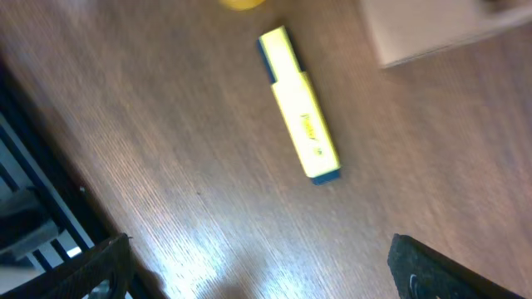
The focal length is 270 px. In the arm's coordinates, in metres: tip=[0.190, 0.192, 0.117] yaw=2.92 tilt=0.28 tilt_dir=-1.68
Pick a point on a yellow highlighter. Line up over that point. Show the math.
Yellow highlighter: pixel (291, 82)
Where the gripper would land: (269, 166)
Gap right in the image ≈ 0.016 m
Gap up in the image ≈ 0.066 m
Image right, in the arm's axes = (cos(yaw), sin(yaw)) = (cos(2.92), sin(2.92)) = (-0.976, 0.220)
Image up, in the arm's axes = (-sin(yaw), cos(yaw)) = (-0.220, -0.976)
Move = gap right × image right + gap up × image up = 0.016 × (-0.976, 0.220) + 0.066 × (-0.220, -0.976) = (-0.030, -0.061) m
Target = tip + move = (0.190, 0.192) + (-0.030, -0.061) = (0.160, 0.131) m
Distance to move = √((-0.030)² + (-0.061)²) = 0.068 m
Lined up to begin with (within 0.02 m)? 0.068 ≥ 0.02, so no
